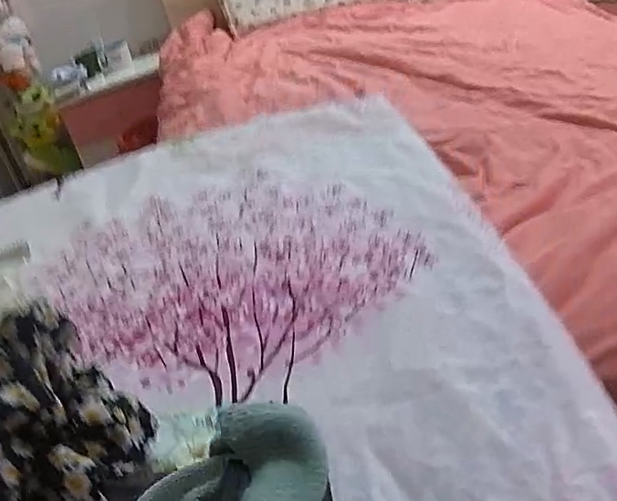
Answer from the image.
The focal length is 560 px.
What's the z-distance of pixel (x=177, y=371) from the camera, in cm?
around 23.4 cm
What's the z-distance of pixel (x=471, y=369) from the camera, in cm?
around 20.4 cm
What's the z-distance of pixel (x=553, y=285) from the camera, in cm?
around 59.5 cm
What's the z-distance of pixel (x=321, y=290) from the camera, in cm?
around 25.9 cm
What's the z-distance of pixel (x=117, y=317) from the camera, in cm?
around 27.4 cm
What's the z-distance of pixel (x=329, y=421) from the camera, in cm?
around 19.8 cm
